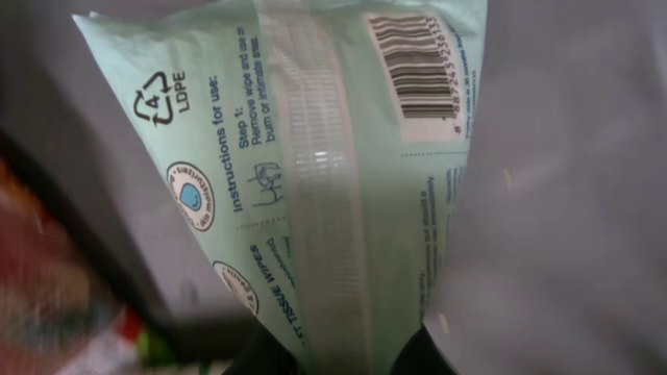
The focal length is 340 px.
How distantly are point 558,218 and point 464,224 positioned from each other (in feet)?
0.098

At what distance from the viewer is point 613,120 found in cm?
9.9

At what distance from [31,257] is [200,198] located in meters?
0.065

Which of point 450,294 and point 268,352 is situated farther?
point 450,294

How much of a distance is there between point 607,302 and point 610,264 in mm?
15

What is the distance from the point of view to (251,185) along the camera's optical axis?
71mm

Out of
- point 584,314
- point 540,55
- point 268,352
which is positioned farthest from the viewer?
point 584,314

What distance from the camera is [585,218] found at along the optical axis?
0.352ft

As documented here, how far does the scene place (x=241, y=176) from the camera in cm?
7.1

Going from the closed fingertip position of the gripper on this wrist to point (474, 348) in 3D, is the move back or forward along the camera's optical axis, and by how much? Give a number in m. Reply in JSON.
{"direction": "forward", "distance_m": 0.028}

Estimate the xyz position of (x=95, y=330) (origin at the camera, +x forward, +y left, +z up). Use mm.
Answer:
(103, 74, -44)

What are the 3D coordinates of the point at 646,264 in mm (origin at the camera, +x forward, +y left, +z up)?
(110, -103, -25)

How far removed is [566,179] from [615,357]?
0.236 ft

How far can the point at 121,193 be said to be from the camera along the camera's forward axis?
11.1cm

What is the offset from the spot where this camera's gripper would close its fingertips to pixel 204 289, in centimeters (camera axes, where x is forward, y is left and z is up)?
(2.5, 4.5, -0.2)

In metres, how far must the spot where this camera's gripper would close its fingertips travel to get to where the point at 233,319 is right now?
0.048

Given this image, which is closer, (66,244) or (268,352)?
(268,352)

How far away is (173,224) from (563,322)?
0.140 meters

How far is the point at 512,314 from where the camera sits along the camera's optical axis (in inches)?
4.66

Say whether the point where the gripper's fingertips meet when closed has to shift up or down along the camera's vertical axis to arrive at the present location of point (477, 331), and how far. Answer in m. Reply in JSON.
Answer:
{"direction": "down", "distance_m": 0.018}

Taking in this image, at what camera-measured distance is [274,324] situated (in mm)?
73

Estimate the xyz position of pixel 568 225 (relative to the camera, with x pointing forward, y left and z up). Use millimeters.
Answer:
(108, -76, -12)

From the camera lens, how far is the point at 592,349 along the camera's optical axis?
4.74 inches

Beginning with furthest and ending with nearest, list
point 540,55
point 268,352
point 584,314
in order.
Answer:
point 584,314 → point 540,55 → point 268,352

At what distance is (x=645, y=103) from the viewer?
97mm

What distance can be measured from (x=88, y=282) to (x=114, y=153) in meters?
0.042
